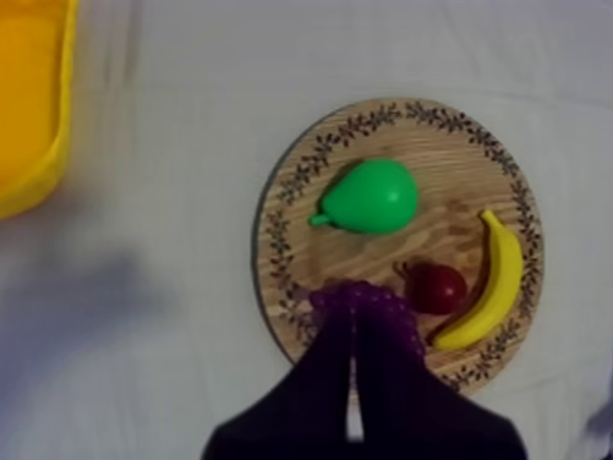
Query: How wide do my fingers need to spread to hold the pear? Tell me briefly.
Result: Best guess: 8.7 centimetres.
